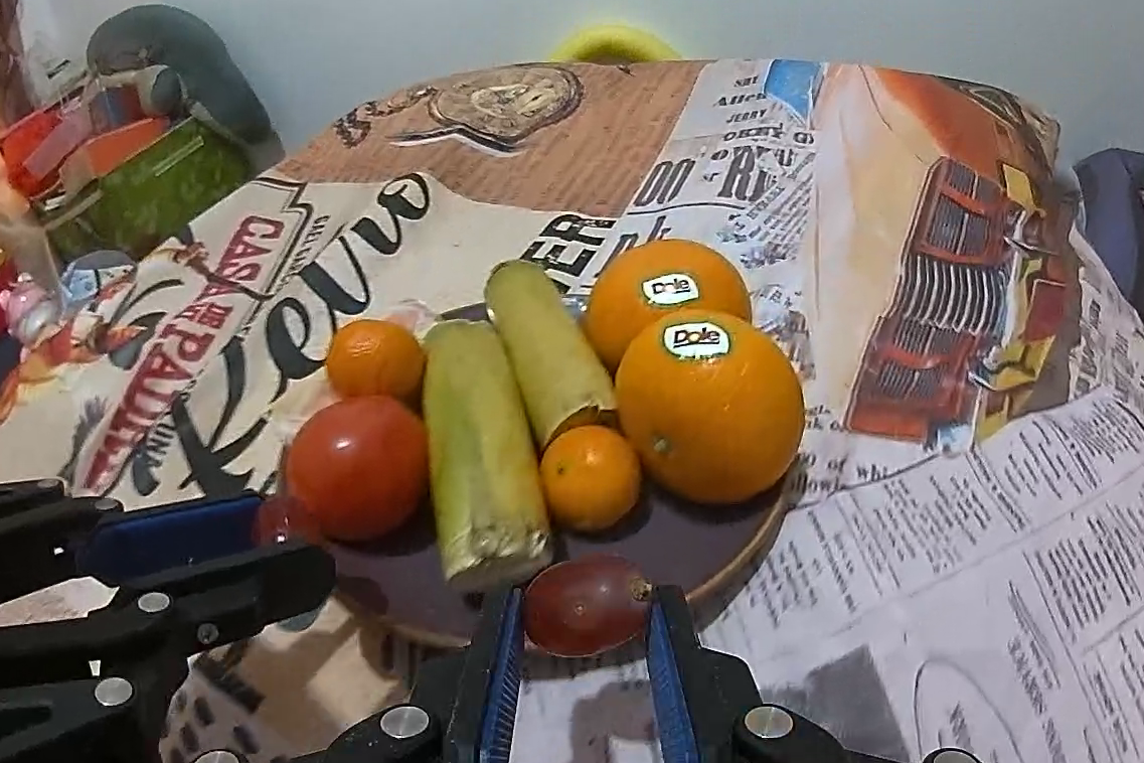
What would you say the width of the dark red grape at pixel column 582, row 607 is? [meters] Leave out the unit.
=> 0.023
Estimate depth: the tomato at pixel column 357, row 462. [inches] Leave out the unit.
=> 7.2
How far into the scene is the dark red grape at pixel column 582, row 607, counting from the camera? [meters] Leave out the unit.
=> 0.110
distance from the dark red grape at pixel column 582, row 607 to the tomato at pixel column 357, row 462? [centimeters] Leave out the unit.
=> 10.4
